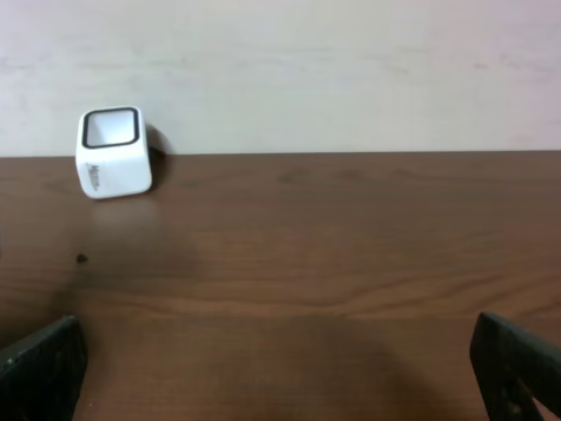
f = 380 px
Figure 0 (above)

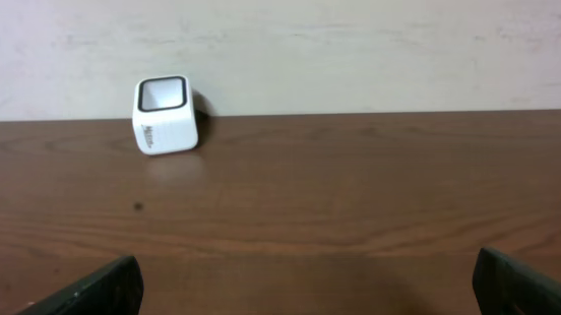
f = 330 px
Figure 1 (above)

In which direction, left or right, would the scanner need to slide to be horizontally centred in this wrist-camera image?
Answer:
right
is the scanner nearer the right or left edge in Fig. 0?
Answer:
left
